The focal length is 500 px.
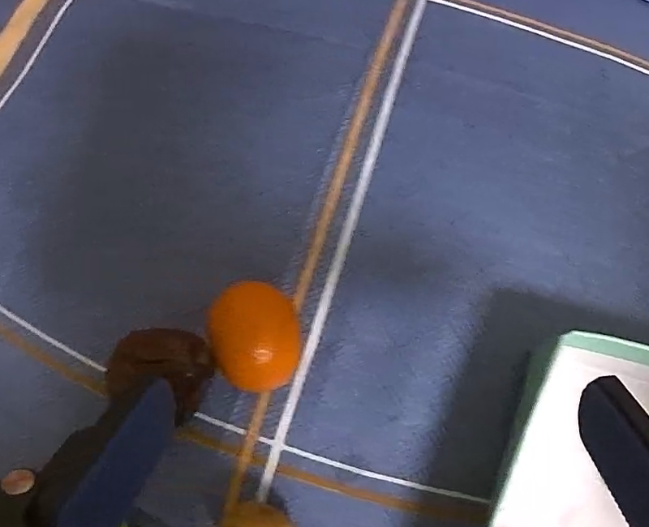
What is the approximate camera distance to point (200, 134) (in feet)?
0.68

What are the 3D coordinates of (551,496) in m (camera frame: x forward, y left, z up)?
(0.152, -0.079, -0.086)

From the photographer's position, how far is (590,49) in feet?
0.71

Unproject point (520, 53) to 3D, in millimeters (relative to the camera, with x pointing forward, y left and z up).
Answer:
(215, -95, 103)

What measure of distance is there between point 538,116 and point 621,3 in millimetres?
127

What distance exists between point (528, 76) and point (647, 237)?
94 millimetres

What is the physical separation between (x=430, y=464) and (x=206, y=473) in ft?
0.26

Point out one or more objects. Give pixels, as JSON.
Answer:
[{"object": "dark brown fruit", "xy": [159, 366]}]

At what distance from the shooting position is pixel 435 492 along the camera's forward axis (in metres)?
0.16

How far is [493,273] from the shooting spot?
7.14 inches

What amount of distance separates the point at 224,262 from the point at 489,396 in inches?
4.35

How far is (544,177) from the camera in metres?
0.19

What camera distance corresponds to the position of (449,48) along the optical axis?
0.22 metres

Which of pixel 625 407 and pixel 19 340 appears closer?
pixel 625 407

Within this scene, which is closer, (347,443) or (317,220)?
(347,443)

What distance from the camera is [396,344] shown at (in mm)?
176

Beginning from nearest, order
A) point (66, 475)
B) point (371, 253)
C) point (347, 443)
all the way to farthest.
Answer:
point (66, 475)
point (347, 443)
point (371, 253)

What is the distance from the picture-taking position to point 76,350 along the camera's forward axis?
178 millimetres
